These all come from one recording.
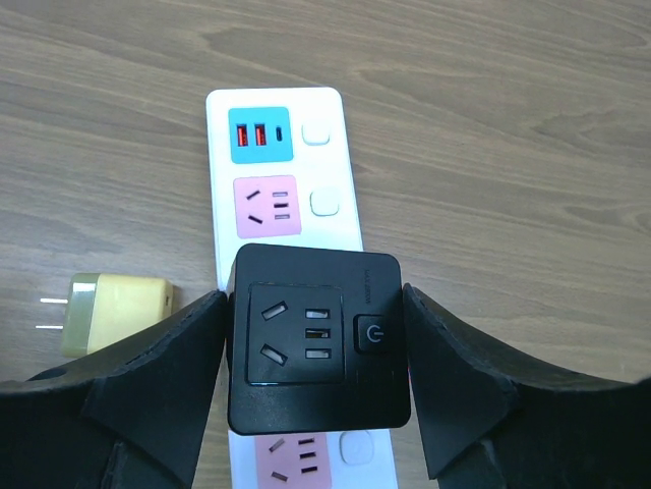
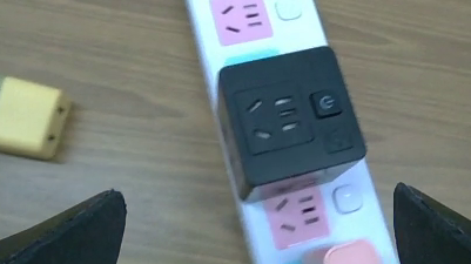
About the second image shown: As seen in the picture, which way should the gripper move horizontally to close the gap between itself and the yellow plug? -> Left
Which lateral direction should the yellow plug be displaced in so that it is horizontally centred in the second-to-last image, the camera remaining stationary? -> Right
